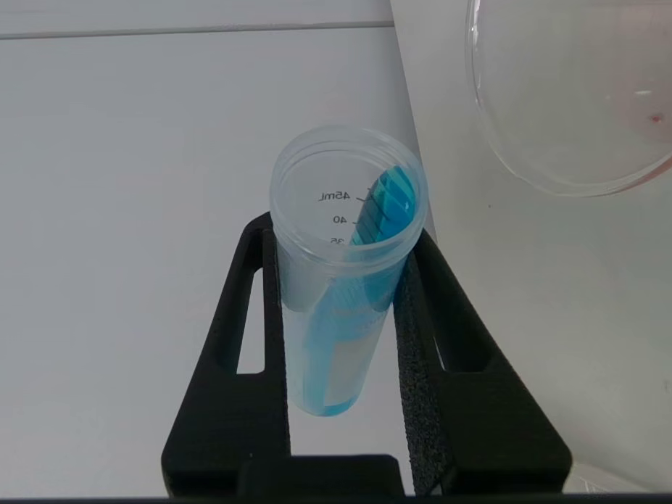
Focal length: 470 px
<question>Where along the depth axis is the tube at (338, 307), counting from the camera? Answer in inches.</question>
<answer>4 in from the camera.</answer>
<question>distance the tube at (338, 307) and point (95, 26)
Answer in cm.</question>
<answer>Best guess: 36 cm.</answer>
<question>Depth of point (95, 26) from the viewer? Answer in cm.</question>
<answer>It's 35 cm away.</answer>
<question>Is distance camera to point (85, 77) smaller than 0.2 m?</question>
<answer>no</answer>
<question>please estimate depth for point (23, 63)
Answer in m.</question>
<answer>Roughly 0.33 m from the viewpoint.</answer>
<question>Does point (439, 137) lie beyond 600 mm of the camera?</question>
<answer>no</answer>
